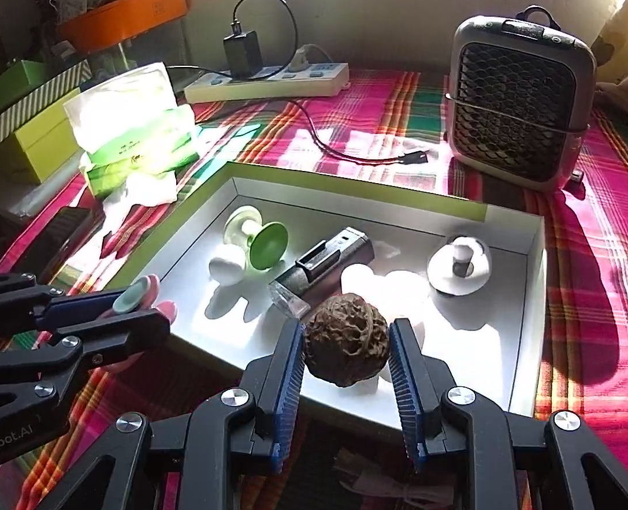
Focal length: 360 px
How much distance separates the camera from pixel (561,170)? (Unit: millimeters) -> 216 mm.
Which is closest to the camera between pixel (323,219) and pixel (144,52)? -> Pixel (323,219).
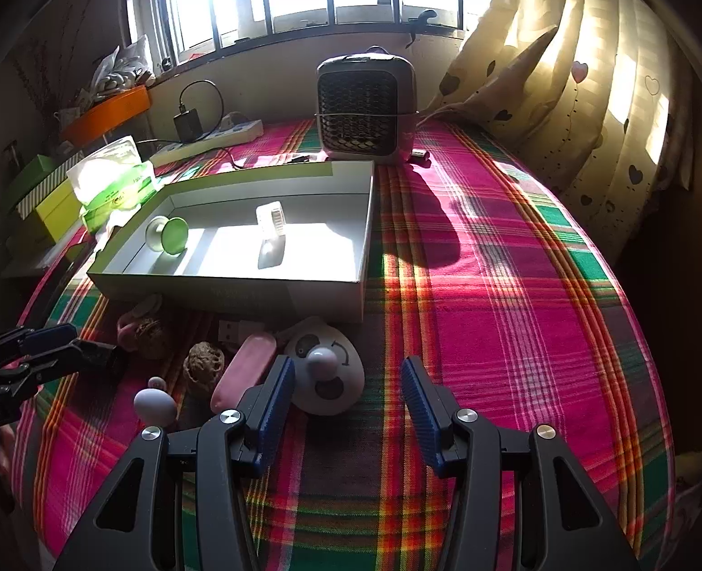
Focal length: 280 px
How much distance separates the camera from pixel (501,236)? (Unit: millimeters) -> 207 mm.
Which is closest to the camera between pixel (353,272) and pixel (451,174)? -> Pixel (353,272).
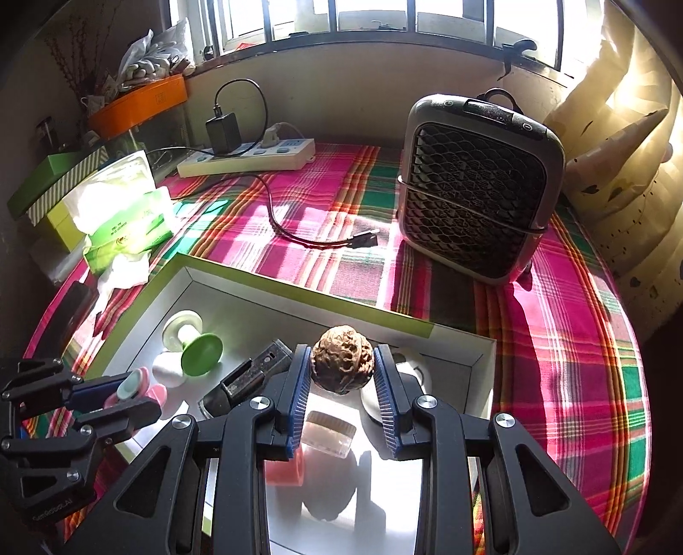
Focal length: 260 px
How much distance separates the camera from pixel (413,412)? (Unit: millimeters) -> 76 mm.
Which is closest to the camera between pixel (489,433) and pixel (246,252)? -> Pixel (489,433).
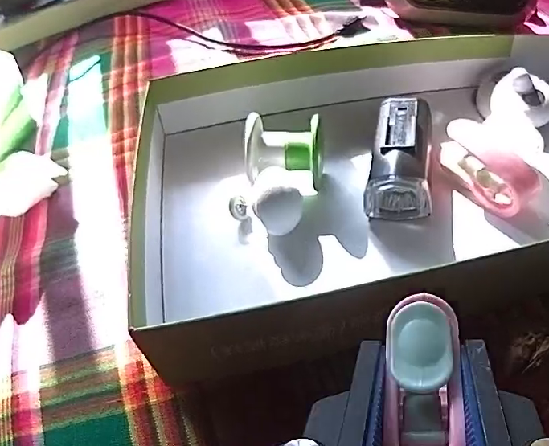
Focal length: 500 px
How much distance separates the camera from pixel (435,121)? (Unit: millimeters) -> 245 mm.
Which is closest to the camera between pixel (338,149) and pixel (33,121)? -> Pixel (338,149).
